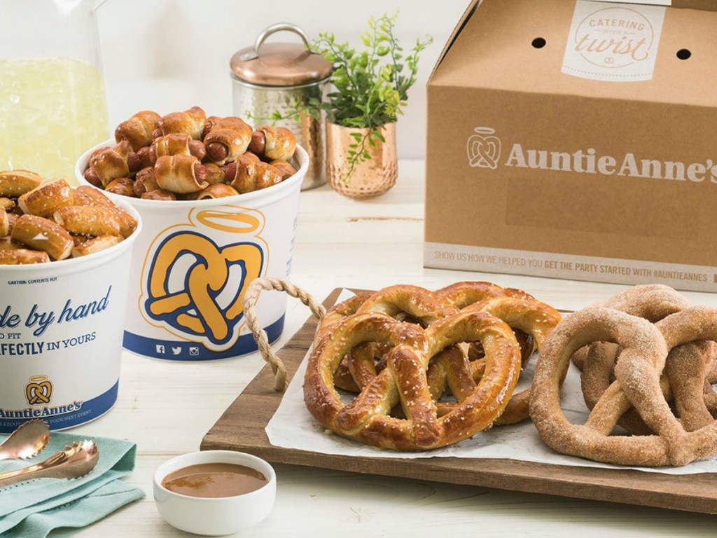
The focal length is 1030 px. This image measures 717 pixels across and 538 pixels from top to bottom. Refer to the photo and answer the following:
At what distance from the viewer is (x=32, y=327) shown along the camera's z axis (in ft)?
3.24

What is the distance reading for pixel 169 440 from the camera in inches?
42.0

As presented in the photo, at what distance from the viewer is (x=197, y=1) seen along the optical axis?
1.96 metres

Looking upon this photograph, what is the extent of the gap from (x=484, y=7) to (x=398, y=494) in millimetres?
785

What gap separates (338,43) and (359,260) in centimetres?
57

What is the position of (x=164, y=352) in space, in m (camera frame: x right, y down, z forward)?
(-0.23, 0.10, 1.24)

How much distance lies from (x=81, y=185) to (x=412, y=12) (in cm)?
98

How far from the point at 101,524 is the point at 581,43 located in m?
0.92

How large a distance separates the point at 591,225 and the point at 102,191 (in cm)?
69

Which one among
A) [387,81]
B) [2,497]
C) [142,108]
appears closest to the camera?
[2,497]

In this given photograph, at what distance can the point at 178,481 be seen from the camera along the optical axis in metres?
0.90

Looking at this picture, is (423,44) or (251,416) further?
(423,44)

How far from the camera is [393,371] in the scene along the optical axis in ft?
3.30

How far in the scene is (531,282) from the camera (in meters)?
1.49

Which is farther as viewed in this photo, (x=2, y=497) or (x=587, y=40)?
(x=587, y=40)

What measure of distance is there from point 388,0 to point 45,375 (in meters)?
1.15

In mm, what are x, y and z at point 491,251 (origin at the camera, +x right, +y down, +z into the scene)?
(195, -26, 1508)

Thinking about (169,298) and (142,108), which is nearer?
(169,298)

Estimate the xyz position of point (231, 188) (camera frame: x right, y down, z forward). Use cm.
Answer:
(-14, -9, 117)

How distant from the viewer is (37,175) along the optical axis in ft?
3.57

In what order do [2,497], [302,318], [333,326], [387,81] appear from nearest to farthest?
[2,497]
[333,326]
[302,318]
[387,81]

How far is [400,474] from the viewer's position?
955 mm

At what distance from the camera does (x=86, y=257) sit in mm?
984
